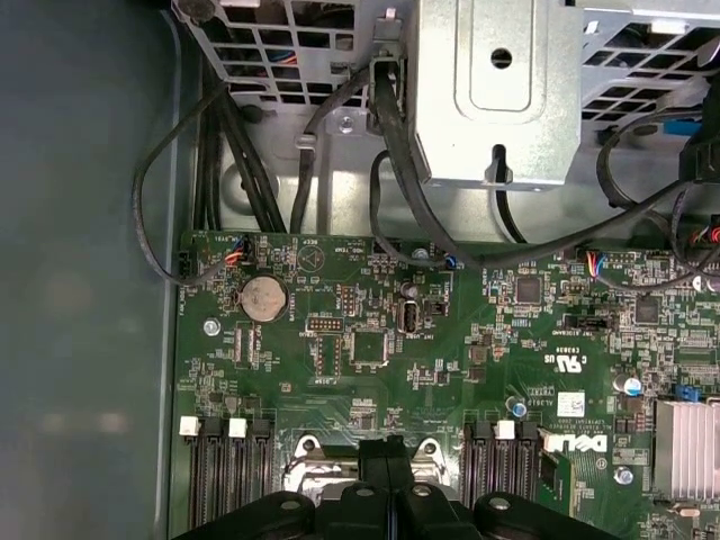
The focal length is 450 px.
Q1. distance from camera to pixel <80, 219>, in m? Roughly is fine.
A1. 0.13m

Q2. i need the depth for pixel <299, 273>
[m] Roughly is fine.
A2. 0.21m

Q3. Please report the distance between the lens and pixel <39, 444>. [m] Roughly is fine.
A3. 0.12m

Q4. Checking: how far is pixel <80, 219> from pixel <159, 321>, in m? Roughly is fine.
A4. 0.07m

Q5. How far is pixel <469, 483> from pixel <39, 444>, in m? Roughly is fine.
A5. 0.17m

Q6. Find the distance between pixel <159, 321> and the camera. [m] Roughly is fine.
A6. 0.19m

